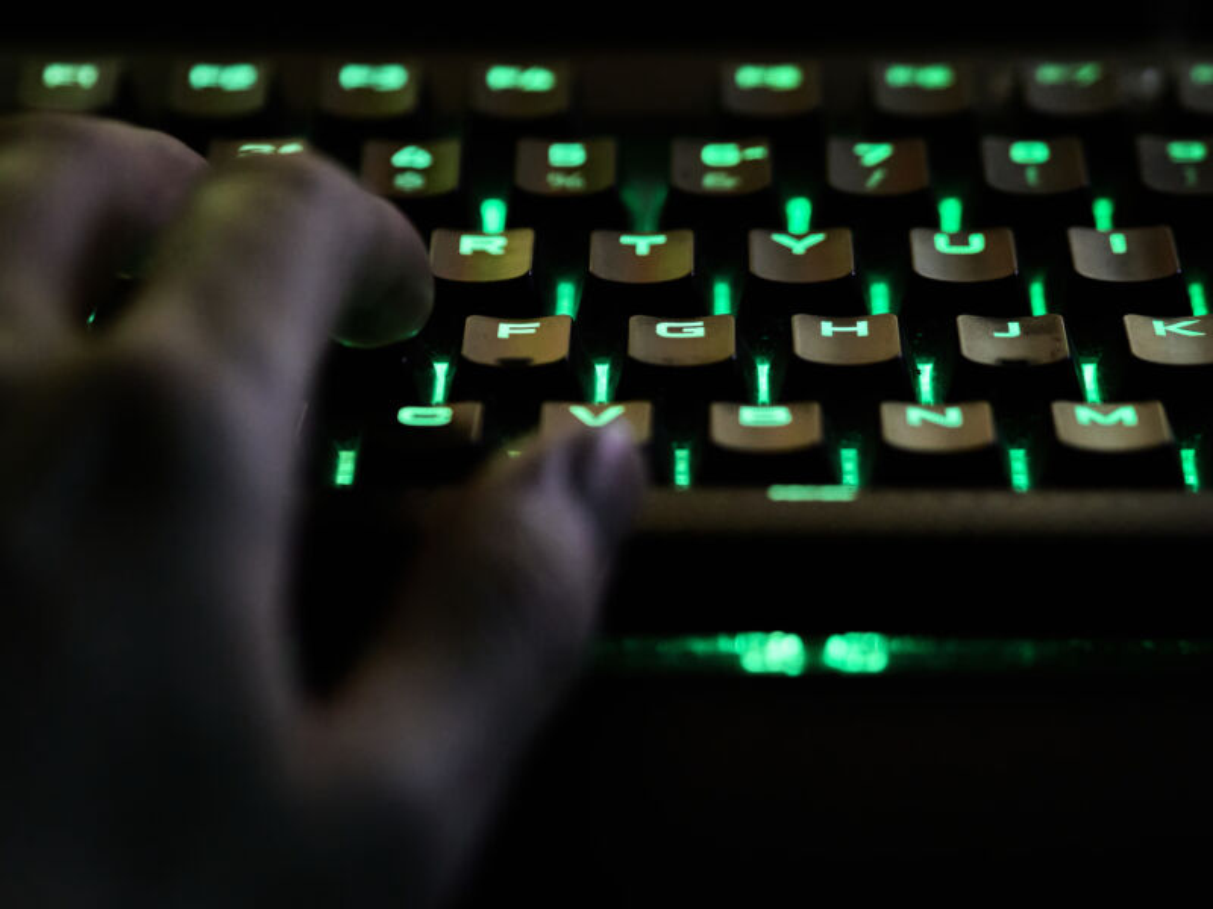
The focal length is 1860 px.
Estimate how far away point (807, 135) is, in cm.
25.6
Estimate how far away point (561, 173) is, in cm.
25.0
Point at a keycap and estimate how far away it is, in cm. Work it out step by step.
Pixel: (766, 444)
Opposite edges: (707, 443), (827, 446)
Size in the image = √((827 − 707)² + (446 − 443)²) = 120 px
True size ≈ 1.4 cm
Depth = focal length × true size / size in the image = 1860 × 1.4 / 120 = 21.7 cm
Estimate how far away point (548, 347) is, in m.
0.223
